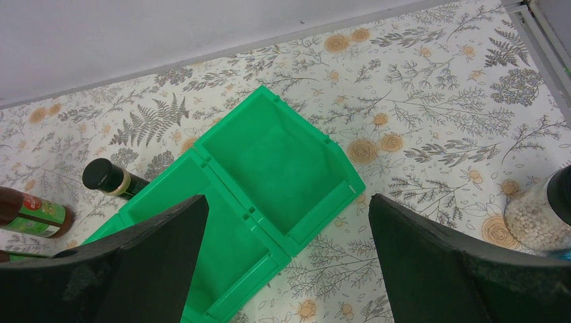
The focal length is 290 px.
Should the hand be moved left or right to match up with the binned brown bottle near (34, 217)?
left
Should the hand be moved left or right to match up with the black-capped jar near (106, 177)?
left
How far in the gripper's pointing direction does the binned brown bottle near (34, 217) lie beyond the fingertips, in centimetres? Digits only.
11.8
Is the black-capped jar near (106, 177) beyond where the jaws end up after a 28 centimeters advance along their pointing direction? (Y/N)
N
